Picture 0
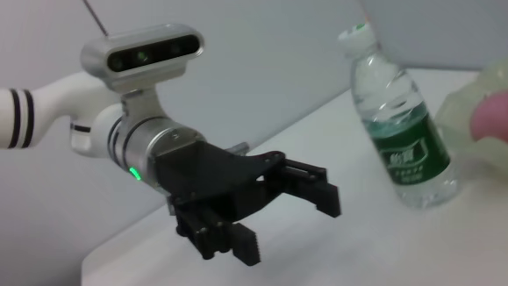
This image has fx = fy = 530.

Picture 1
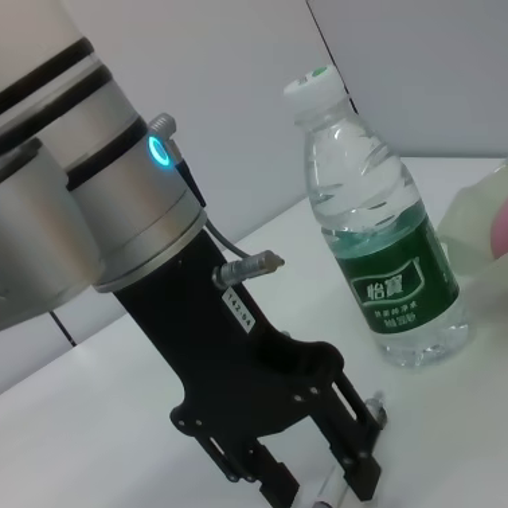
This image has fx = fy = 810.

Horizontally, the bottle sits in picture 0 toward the right.
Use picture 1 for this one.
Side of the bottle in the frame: right.
